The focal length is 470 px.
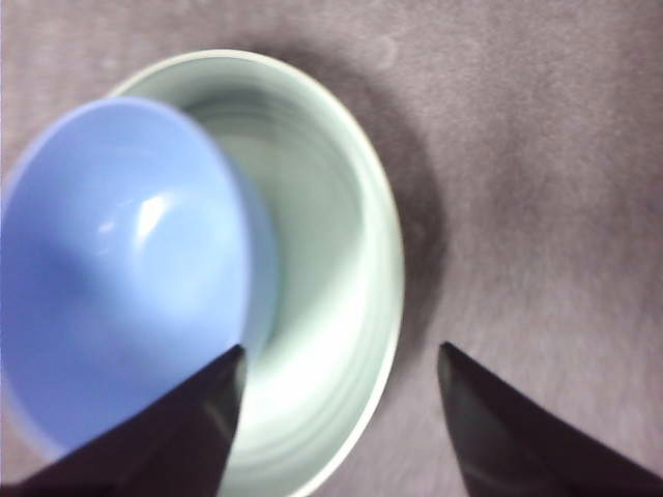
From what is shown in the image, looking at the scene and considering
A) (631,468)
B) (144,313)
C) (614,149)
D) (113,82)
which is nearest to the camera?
(631,468)

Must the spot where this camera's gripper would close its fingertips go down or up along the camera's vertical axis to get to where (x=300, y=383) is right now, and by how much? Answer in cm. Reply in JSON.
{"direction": "down", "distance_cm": 3.0}

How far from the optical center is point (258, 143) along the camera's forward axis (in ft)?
0.73

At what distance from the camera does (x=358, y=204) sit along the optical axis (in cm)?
19.6

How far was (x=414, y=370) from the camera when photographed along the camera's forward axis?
185 mm

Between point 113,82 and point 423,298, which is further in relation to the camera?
point 113,82

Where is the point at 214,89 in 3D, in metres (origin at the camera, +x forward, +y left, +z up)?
(0.225, 0.060, 0.076)

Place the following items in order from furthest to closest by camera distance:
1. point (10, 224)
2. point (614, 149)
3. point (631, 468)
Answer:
point (10, 224)
point (614, 149)
point (631, 468)

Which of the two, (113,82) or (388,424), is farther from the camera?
(113,82)

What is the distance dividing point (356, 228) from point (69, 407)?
0.459 feet

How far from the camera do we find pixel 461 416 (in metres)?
0.10

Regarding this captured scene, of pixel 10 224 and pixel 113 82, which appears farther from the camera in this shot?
pixel 113 82

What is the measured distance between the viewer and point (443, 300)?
0.18 metres

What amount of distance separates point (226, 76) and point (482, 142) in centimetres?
11.9

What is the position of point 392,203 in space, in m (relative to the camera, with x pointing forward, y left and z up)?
(0.183, -0.021, 0.017)

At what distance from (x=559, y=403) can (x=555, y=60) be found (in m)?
0.12

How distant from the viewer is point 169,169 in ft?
0.73

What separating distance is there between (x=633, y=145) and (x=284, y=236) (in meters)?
0.14

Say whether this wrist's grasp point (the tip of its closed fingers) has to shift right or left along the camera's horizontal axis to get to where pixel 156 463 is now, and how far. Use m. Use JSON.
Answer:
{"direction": "left", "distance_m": 0.031}

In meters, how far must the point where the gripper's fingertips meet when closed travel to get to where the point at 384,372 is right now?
0.05

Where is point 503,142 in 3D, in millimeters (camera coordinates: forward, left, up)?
(178, -62, 40)

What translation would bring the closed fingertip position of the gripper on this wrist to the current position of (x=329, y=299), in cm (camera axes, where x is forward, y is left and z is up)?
(7.7, 0.5, 0.7)

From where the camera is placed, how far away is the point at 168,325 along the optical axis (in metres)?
0.23

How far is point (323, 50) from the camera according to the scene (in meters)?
0.21

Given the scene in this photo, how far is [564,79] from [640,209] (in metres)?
0.05

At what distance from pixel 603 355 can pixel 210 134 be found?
0.20 meters

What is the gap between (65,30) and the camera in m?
0.28
